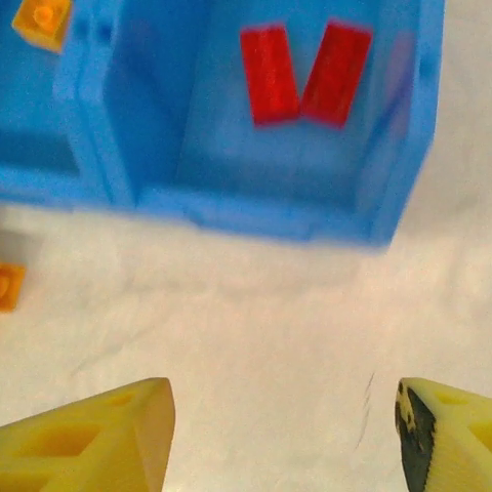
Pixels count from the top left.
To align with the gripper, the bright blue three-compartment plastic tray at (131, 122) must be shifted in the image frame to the right.
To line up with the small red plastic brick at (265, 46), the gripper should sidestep left.
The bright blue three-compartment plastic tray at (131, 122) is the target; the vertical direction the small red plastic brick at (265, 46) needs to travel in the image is down.
